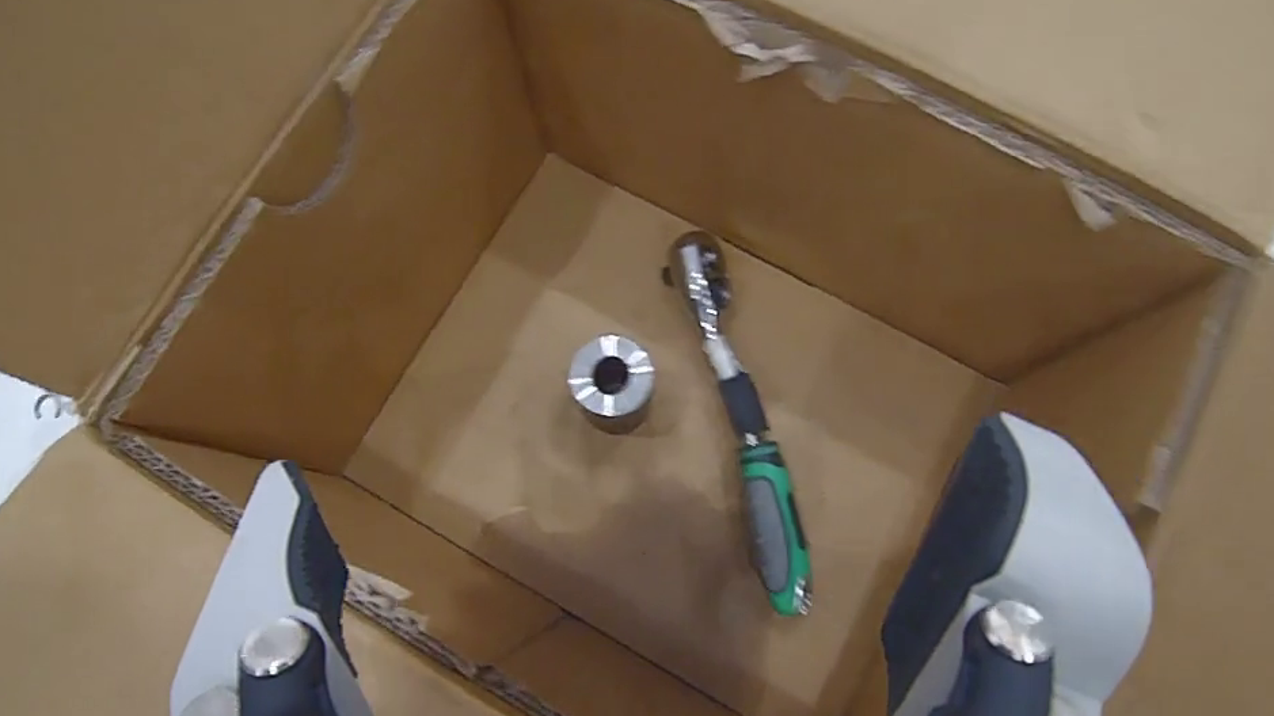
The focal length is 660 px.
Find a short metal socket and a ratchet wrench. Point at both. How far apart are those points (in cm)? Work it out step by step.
Short metal socket: at (612, 383), depth: about 31.9 cm
Ratchet wrench: at (746, 423), depth: about 32.6 cm
Difference across the image: about 6.9 cm
Depth difference = 32.6 - 31.9 = 0.7 cm
Distance = sqrt(difference across the image^2 + depth difference^2) = sqrt(6.9^2 + 0.7^2) = 6.9 cm
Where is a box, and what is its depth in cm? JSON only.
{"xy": [381, 262], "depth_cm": 29.1}
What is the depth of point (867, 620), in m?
0.33
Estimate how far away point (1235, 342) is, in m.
0.20
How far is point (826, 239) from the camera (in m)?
0.31
